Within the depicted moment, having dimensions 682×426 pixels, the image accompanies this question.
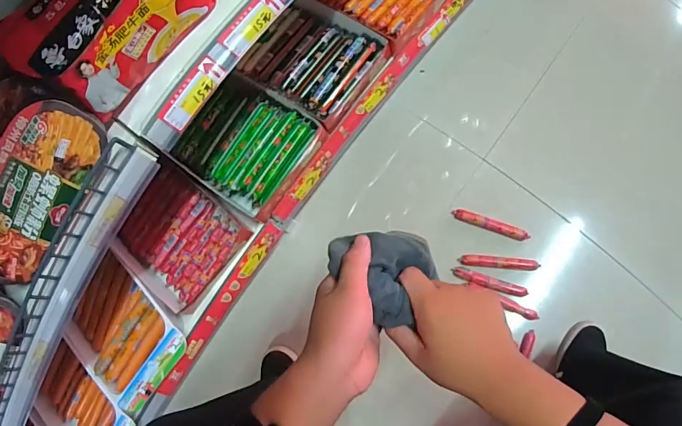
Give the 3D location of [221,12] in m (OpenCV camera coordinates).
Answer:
(-0.142, -0.243, 0.476)

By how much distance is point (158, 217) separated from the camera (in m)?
0.803

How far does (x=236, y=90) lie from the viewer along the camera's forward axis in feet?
2.643

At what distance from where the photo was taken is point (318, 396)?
337mm

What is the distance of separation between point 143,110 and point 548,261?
2.839 feet

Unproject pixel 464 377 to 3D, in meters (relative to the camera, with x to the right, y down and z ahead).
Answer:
(0.104, 0.137, 0.343)

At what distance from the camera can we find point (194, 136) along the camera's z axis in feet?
2.649

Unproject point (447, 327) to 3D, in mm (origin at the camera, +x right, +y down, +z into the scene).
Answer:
(89, 95, 353)

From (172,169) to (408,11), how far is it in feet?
1.784

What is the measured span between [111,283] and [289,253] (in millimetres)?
387

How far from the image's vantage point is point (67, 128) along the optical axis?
0.409 meters

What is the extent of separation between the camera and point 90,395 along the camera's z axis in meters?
0.781

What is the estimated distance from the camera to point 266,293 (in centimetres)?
92.7

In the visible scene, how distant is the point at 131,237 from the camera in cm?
81.1

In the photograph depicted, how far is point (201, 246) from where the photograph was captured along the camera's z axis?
31.04 inches
